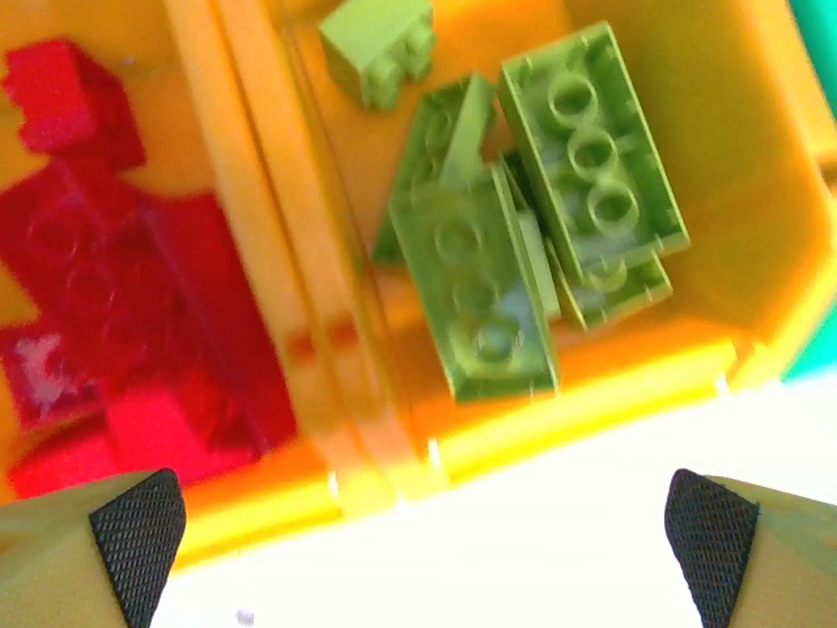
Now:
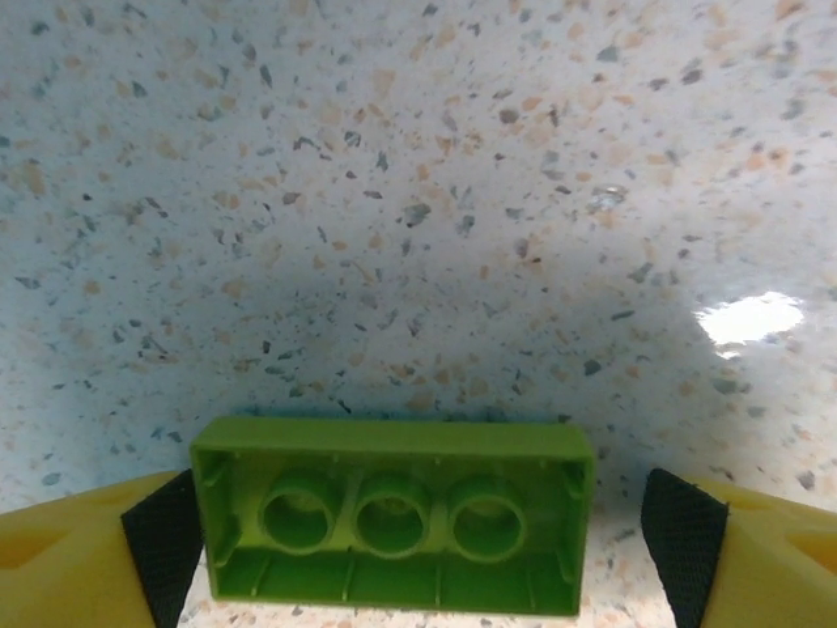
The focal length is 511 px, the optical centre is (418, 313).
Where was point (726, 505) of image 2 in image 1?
on the gripper
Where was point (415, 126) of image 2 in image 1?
out of view
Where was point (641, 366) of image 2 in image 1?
out of view
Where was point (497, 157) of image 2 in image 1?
out of view
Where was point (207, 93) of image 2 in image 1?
out of view
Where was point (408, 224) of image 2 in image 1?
out of view
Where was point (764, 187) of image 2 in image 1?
out of view
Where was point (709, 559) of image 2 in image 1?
on the gripper
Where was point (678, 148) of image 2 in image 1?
out of view
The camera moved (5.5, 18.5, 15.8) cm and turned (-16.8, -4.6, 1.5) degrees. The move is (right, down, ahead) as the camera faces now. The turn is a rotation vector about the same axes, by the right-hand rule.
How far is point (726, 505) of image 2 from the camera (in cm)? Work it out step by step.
Same point in image 1: it moves with the camera, so can't triangulate
Depth ≈ 7.4 cm
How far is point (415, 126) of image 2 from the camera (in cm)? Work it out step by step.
Same point in image 1: out of view, so can't triangulate
Depth ≈ 7.8 cm
